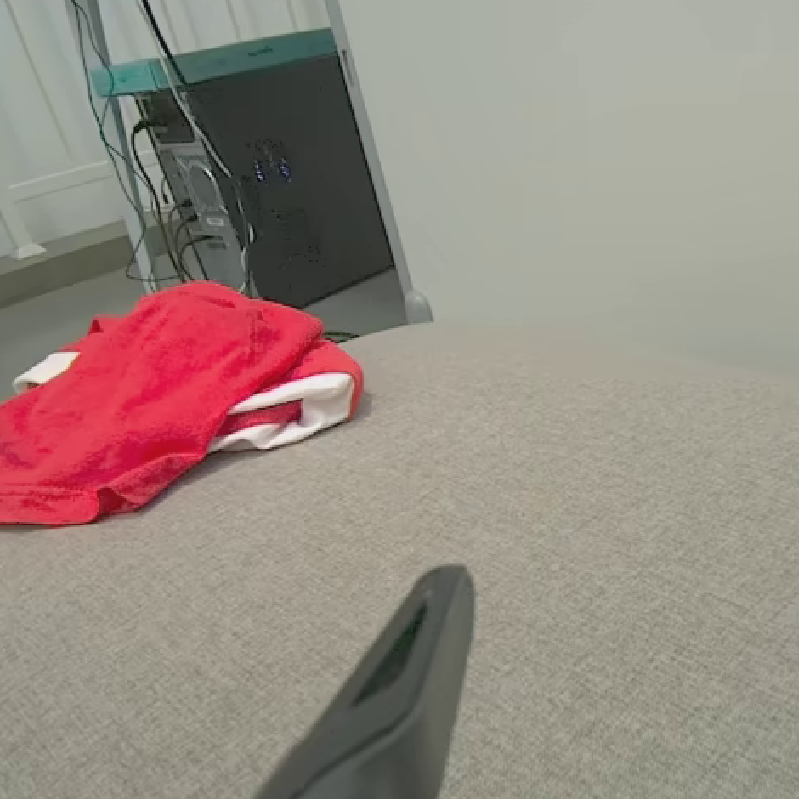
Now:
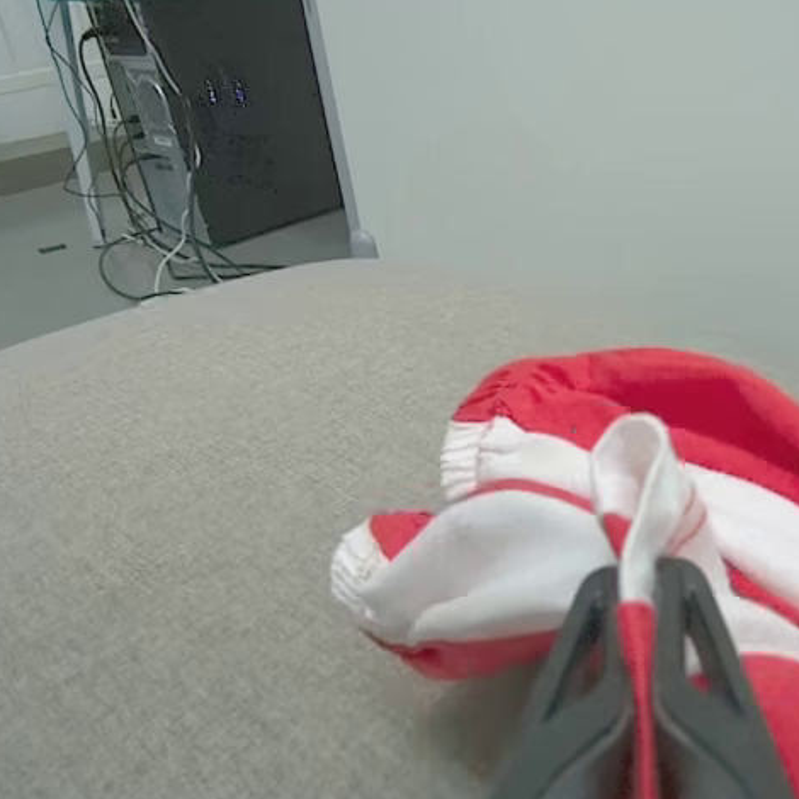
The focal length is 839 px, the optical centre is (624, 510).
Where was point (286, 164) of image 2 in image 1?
[333, 232]
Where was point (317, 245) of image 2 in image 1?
[369, 308]
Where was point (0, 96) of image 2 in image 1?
[59, 191]
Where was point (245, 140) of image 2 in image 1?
[293, 213]
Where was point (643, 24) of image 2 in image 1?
[684, 65]
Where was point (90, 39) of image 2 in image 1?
[141, 131]
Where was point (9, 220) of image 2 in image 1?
[75, 309]
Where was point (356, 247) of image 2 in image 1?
[411, 310]
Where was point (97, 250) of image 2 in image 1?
hidden
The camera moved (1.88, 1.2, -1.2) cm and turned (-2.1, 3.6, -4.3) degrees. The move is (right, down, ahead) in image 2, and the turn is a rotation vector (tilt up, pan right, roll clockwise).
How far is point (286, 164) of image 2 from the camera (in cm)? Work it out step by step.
In image 1: (333, 232)
Lens distortion: small
With the camera's turn undone = (333, 232) rotated by (2.1, -3.6, 4.3) degrees = (292, 166)
Parallax in x = 292 − 286 = 6 px, too small to triangulate
Depth ≈ 173.6 cm
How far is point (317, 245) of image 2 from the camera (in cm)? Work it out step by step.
In image 1: (369, 308)
Lens distortion: small
With the camera's turn undone = (369, 308) rotated by (2.1, -3.6, 4.3) degrees = (325, 249)
Parallax in x = 325 − 317 = 8 px, too small to triangulate
Depth ≈ 169.6 cm
